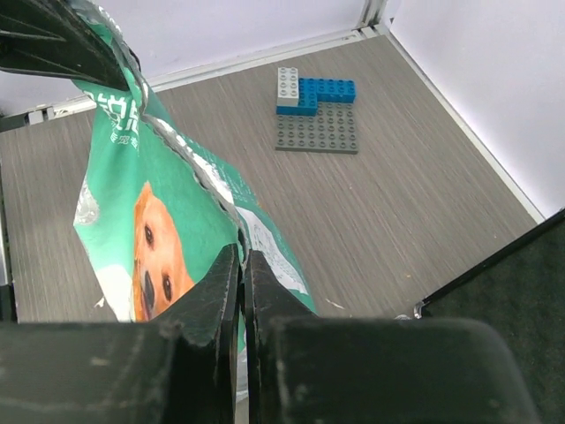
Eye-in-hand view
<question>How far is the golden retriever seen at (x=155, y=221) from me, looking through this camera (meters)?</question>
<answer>About 0.203 meters</answer>
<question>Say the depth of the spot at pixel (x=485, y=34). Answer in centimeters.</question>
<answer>About 59.5 centimeters</answer>
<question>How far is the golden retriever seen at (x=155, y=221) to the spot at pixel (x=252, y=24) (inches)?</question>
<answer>About 23.8 inches</answer>
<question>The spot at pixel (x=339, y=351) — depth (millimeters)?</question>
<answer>About 33 millimeters</answer>
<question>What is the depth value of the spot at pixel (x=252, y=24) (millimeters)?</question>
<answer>About 696 millimeters</answer>
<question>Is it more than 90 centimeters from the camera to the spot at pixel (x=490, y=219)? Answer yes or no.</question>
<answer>No</answer>
